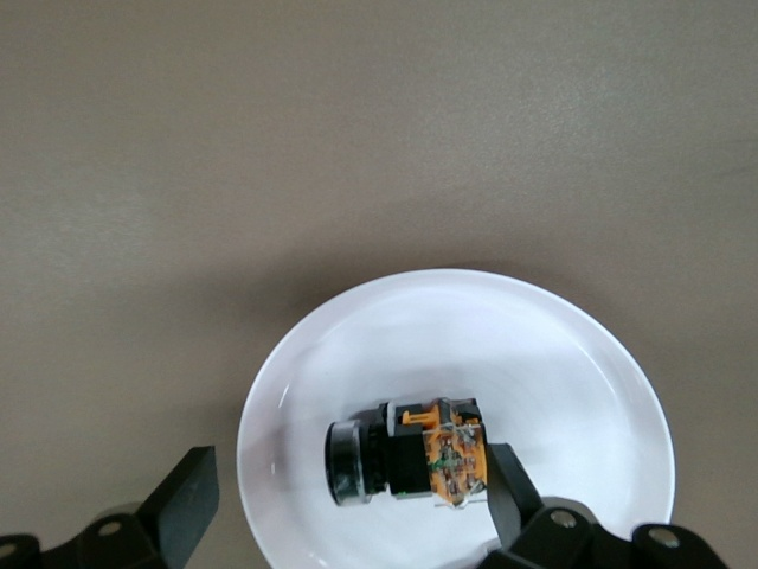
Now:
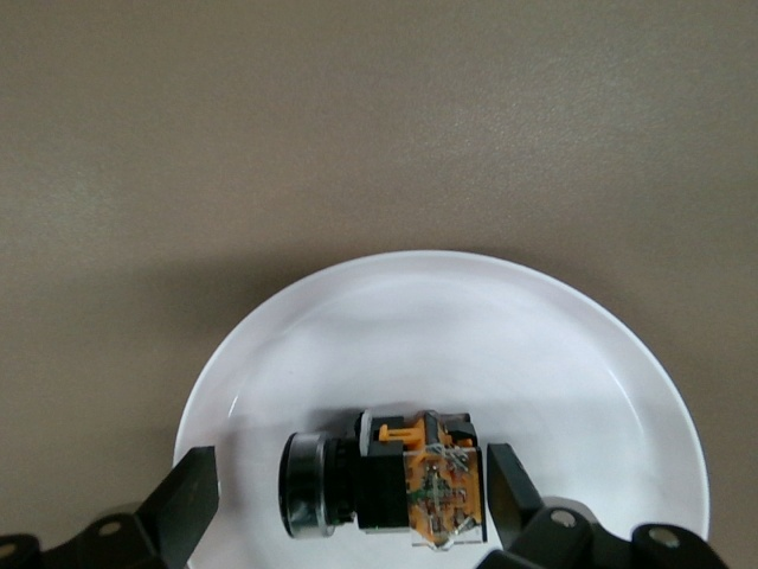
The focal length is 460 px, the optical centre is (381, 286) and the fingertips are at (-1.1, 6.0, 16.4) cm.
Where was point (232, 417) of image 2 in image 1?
[282, 412]
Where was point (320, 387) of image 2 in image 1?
[352, 383]
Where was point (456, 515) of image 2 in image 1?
[468, 479]
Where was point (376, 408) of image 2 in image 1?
[398, 398]
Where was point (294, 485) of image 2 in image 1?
[337, 463]
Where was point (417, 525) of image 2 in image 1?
[437, 489]
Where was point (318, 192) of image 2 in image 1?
[339, 225]
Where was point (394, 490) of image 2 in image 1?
[417, 462]
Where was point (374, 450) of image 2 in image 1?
[399, 432]
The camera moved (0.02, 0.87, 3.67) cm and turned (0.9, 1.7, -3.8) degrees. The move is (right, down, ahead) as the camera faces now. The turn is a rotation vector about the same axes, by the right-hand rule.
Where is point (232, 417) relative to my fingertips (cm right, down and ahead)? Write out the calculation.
In image 1: (282, 412)
Lens distortion: small
Without the rotation = (282, 412) rotated by (-0.9, -1.7, 3.8) degrees = (259, 413)
Shift in x = 259 - 232 = 27 px
Pixels from centre = 259 - 381 = -122 px
Depth = (focal length * move right - pixels from centre * move ahead) / shift = (460 * 0.02 - (-122) * 3.67) / 27 = (9.2 - (-447.74)) / 27 = 456.94 / 27 = 16.9 cm
Right of the camera = (x - centre x) * depth / focal length = (232 - 381) * 16.9 / 460 = -5.5 cm
Down from the camera = (y - centre y) * depth / focal length = (417 - 286) * 16.9 / 460 = 4.8 cm
From the fingertips = (right, down, depth) - fingertips = (-5.5, 4.8, 16.9) - (-1.1, 6.0, 16.4) = (-4.4, -1.2, 0.5) cm
If I closed now, would that point be between the fingertips? maybe
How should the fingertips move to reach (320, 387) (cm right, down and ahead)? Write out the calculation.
In image 1: (352, 383)
Lens distortion: small, but the shift is too small to rely on once the turn is undone
Estimated depth ~ 17.3 cm
Right of the camera = (x - centre x) * depth / focal length = (320 - 381) * 17.3 / 460 = -2.3 cm
Down from the camera = (y - centre y) * depth / focal length = (387 - 286) * 17.3 / 460 = 3.8 cm
From the fingertips = (right, down, depth) - fingertips = (-2.3, 3.8, 17.3) - (-1.1, 6.0, 16.4) = (-1.2, -2.2, 0.9) cm
If I closed now, would that point be between the fingertips? no
